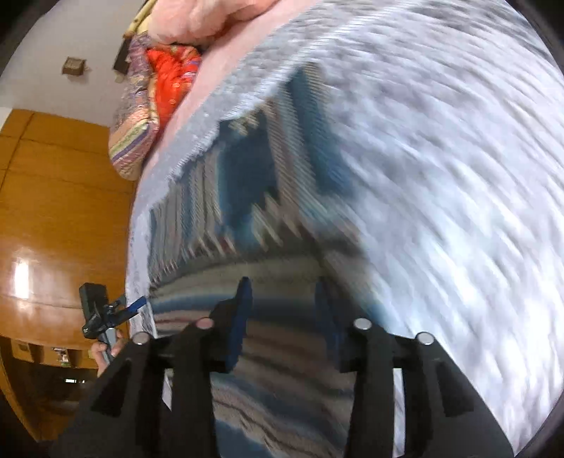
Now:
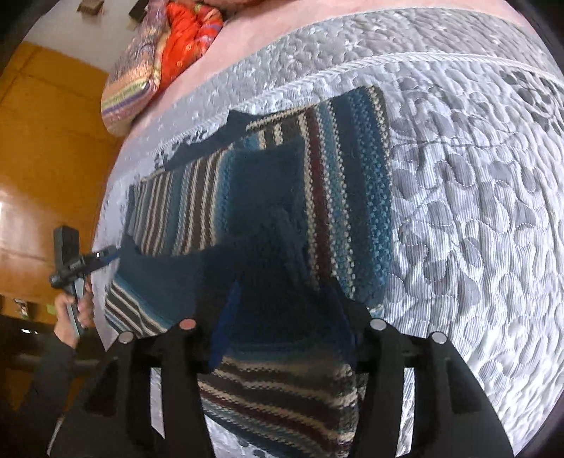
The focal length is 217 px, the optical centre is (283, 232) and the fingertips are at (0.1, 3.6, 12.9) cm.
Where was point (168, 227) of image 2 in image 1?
[185, 239]
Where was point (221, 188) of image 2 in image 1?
[223, 184]
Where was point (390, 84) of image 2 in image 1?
[330, 58]
